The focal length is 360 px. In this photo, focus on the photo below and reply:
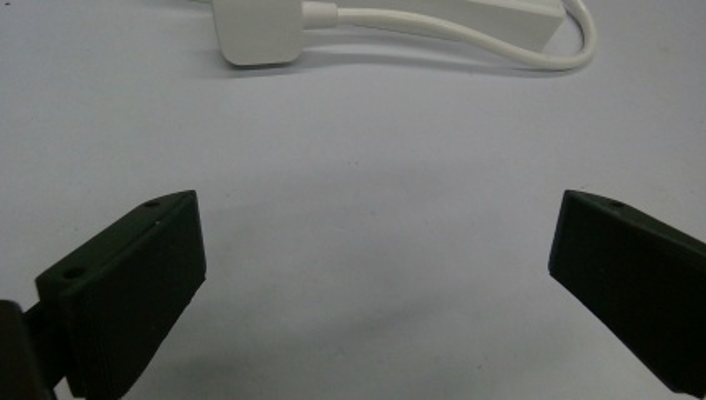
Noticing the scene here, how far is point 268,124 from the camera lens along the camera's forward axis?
0.493 feet

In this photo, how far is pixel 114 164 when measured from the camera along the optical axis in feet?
0.42

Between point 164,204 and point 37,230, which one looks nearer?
point 164,204

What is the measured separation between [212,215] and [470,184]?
0.10 metres

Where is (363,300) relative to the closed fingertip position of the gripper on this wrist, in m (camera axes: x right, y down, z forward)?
(-0.006, 0.026, 0.007)

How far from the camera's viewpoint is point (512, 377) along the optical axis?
0.386 ft

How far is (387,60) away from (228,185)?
105 mm

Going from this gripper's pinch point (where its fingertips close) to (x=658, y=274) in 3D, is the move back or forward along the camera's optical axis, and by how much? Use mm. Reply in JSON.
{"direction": "back", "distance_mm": 46}

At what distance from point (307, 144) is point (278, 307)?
0.218 feet

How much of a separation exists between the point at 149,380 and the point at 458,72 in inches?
7.33

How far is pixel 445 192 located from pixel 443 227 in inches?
0.65

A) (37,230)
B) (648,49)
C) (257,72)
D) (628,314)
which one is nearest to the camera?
(628,314)

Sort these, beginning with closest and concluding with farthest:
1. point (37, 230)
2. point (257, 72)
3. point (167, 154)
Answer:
point (37, 230), point (167, 154), point (257, 72)

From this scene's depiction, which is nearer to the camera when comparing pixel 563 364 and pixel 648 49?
pixel 563 364

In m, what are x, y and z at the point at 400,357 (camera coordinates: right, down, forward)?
(0.015, 0.050, 0.114)

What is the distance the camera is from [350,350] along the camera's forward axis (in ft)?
0.37

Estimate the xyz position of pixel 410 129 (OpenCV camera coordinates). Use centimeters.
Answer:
(2.6, -3.2, 16.4)

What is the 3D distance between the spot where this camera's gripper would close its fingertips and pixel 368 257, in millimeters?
21

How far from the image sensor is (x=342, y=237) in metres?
0.13

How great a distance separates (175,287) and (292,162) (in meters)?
0.07

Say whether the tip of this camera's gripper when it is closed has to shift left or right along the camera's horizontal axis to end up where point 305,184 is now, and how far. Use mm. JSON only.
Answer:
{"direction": "left", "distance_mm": 28}

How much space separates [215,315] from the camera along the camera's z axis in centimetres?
11.0

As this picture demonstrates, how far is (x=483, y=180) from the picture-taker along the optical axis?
6.17 inches

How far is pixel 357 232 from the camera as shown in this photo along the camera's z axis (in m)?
0.13

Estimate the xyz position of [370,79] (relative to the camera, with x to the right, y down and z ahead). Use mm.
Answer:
(8, -59, 175)

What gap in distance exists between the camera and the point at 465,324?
12.4cm

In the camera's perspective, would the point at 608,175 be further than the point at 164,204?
Yes
